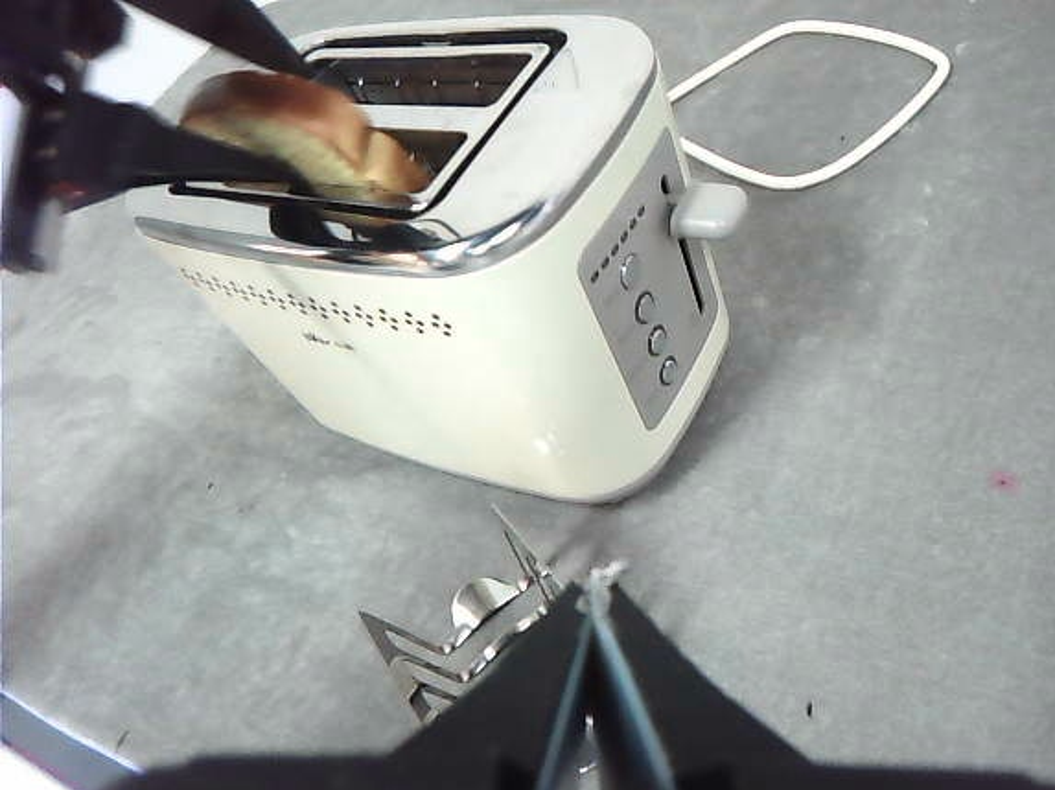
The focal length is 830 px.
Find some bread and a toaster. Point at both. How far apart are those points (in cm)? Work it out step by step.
Bread: pixel (284, 118), depth ≈ 30.5 cm
Toaster: pixel (518, 323), depth ≈ 30.9 cm
Offset across the image ≈ 11.3 cm
Depth offset = 30.9 - 30.5 = 0.4 cm
Straight-line distance = sqrt(offset across the image^2 + depth offset^2) = sqrt(11.3^2 + 0.4^2) = 11.3 cm
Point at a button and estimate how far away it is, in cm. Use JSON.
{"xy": [645, 308], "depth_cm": 35.1}
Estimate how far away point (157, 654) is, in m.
0.46
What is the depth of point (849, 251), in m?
0.48
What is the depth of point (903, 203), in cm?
48.7
